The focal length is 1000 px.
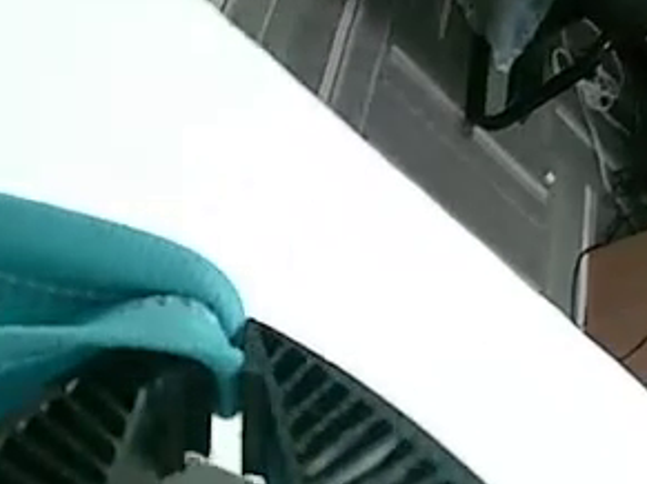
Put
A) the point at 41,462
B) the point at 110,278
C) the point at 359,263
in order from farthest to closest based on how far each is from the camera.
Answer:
the point at 359,263 > the point at 110,278 > the point at 41,462

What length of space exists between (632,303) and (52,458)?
1884mm

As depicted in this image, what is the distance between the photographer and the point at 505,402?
44.6 cm

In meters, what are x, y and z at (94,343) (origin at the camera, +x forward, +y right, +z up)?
(0.130, -0.030, -0.013)

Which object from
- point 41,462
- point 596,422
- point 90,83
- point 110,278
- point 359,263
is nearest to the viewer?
point 41,462

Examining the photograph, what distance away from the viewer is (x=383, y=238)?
42.6 cm

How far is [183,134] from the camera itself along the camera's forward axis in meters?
0.36

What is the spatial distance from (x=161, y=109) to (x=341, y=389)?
0.852 ft

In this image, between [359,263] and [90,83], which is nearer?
[90,83]

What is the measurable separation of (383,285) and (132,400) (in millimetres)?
300

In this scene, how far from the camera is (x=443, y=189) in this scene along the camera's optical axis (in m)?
1.77

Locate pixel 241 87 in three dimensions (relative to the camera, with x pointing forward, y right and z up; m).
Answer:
(0.395, -0.033, 0.062)

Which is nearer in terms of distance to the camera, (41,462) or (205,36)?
(41,462)

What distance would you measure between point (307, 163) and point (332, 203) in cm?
1.9

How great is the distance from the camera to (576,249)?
202.0cm

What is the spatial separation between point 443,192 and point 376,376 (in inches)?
55.00

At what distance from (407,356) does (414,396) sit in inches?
0.64

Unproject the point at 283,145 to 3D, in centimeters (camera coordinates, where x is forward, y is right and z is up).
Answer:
(40.1, -1.6, 3.9)

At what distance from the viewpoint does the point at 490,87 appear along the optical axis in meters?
1.98

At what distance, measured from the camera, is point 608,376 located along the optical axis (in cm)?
51.1

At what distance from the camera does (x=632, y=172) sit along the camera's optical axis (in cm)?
228.5

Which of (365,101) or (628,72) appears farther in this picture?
(628,72)

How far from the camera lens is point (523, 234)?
1.91 m
